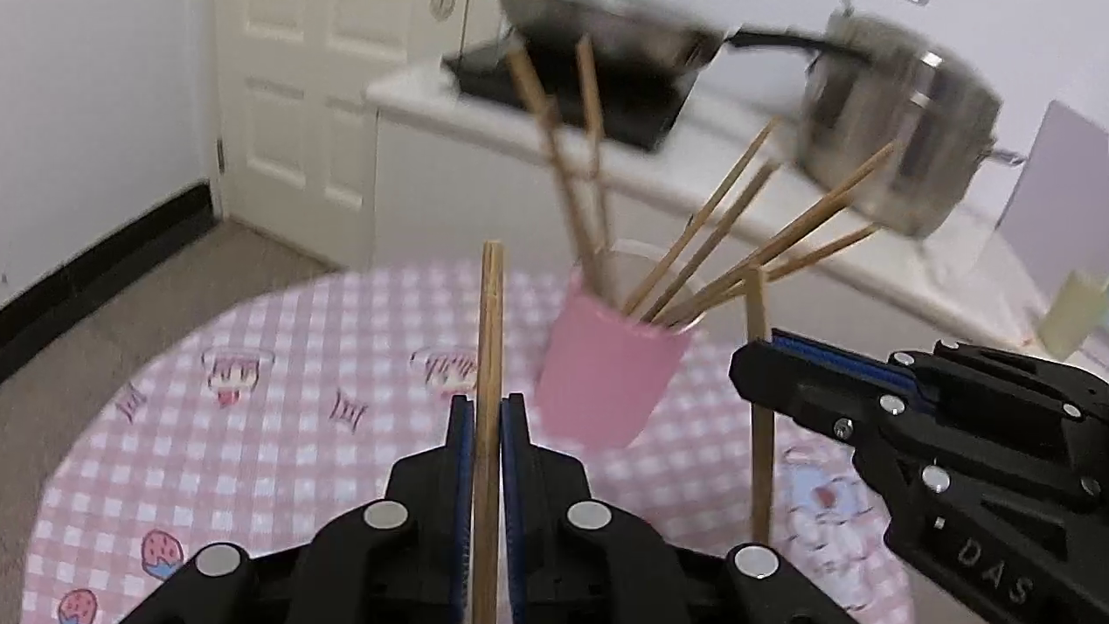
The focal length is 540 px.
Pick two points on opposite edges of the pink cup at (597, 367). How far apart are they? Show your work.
True size ≈ 7.6 cm
Edges: (547, 346), (662, 395)
Size in the image = sqrt((662 - 547)^2 + (395 - 346)^2) = 125 px
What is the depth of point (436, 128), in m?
0.591
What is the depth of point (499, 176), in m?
0.589
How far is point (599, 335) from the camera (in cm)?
28.5
